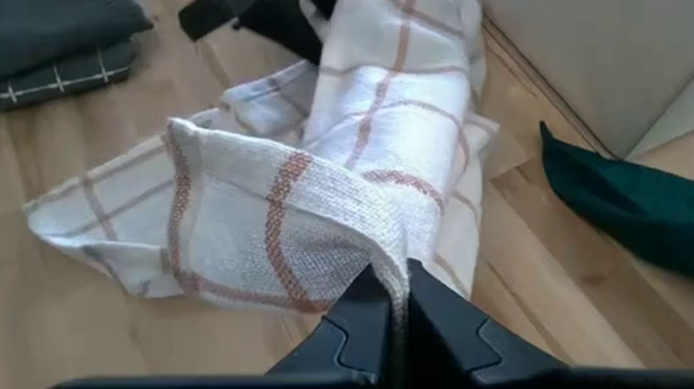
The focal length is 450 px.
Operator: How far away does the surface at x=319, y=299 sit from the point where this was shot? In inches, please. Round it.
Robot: 4 in
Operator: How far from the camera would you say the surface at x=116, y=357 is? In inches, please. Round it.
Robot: 11 in
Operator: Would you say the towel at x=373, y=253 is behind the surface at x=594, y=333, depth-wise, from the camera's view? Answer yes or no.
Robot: No
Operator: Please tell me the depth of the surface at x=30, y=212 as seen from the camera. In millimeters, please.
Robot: 316 mm
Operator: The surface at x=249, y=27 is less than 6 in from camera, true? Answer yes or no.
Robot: No
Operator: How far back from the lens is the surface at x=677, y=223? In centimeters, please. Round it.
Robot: 27 cm
